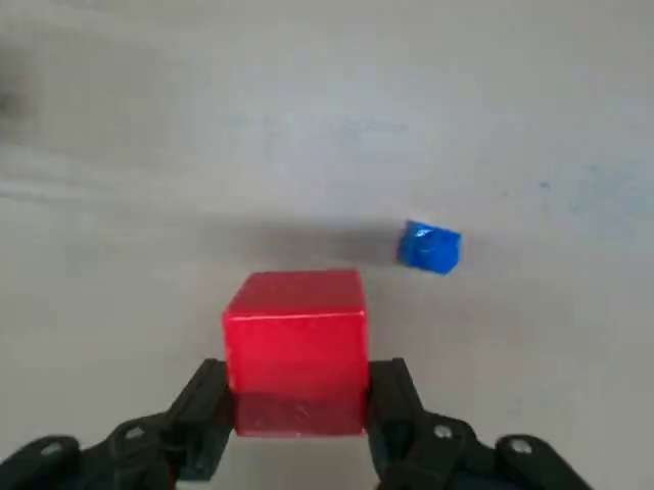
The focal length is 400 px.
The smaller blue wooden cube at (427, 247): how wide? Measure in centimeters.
3.1 cm
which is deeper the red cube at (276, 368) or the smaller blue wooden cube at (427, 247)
the smaller blue wooden cube
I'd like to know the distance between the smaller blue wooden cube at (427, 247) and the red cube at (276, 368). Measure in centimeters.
17.9 cm
